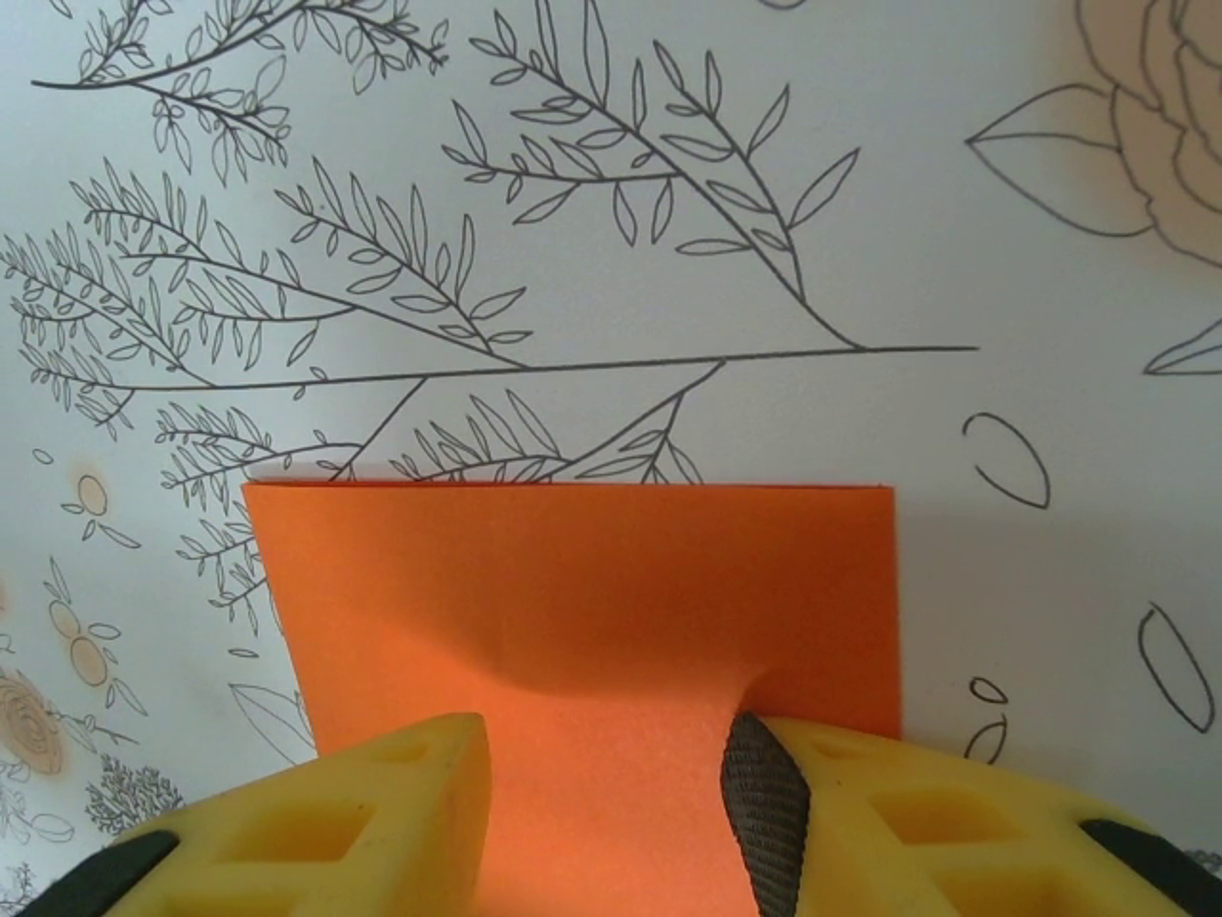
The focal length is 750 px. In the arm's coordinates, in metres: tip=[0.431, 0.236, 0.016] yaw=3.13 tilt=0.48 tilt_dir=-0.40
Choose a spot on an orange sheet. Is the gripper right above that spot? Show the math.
Orange sheet: at (608, 621)
Spot straight below the gripper: (639, 724)
Gap right in the picture ~ -0.003 m
Gap up in the picture ~ 0.014 m
Picture right, in the arm's axes = (cos(yaw), sin(yaw)) = (cos(3.13), sin(3.13)) = (-1.000, 0.012)
Picture up, in the arm's axes = (-sin(yaw), cos(yaw)) = (-0.012, -1.000)
Move = gap right * picture right + gap up * picture up = -0.003 * (-1.000, 0.012) + 0.014 * (-0.012, -1.000) = (0.003, -0.014) m
Target = tip + move = (0.431, 0.236) + (0.003, -0.014) = (0.434, 0.222) m
Distance to move = sqrt(0.003**2 + (-0.014)**2) = 0.014 m
Lined up (within 0.02 m)? 0.014 < 0.02, so yes
